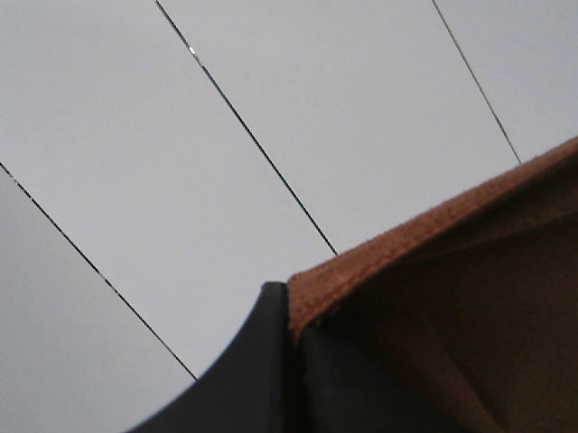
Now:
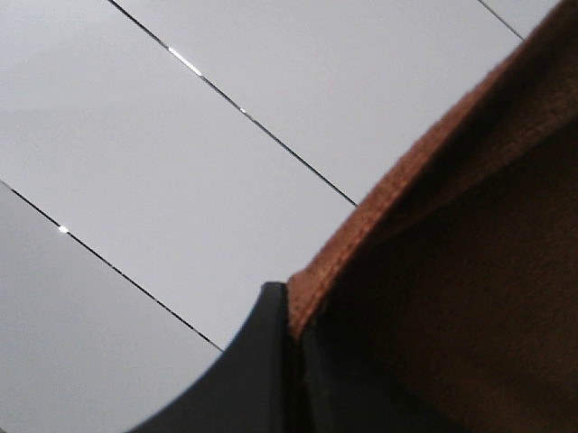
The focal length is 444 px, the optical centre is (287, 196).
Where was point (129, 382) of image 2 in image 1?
[11, 302]
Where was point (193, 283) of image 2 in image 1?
[105, 217]
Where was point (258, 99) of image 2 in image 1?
[218, 50]
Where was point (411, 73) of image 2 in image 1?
[369, 70]
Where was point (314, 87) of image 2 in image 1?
[276, 55]
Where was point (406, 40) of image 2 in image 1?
[373, 36]
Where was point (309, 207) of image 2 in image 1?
[241, 171]
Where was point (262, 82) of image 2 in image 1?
[226, 34]
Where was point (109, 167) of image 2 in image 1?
[40, 74]
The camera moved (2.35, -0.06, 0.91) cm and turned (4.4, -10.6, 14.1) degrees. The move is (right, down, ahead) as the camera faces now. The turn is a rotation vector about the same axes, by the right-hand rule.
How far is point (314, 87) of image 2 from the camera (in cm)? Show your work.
Match in image 1: (276, 55)
Lens distortion: small
Without the rotation = (276, 55) rotated by (-4.4, 10.6, -14.1) degrees = (328, 88)
Parallax in x = 328 - 314 = 14 px
Pixels from centre = 328 - 287 = 41 px
Depth = (focal length * move right - pixels from centre * move ahead) / parallax = (444 * 2.35 - 41 * 0.91) / 14 = (1043.4 - 37.31) / 14 = 1006.09 / 14 = 71.9 cm
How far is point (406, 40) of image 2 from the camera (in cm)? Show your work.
Match in image 1: (373, 36)
Lens distortion: small
Without the rotation = (373, 36) rotated by (-4.4, 10.6, -14.1) degrees = (419, 41)
Parallax in x = 419 - 406 = 13 px
Pixels from centre = 419 - 287 = 132 px
Depth = (focal length * move right - pixels from centre * move ahead) / parallax = (444 * 2.35 - 132 * 0.91) / 13 = (1043.4 - 120.12) / 13 = 923.28 / 13 = 71.0 cm
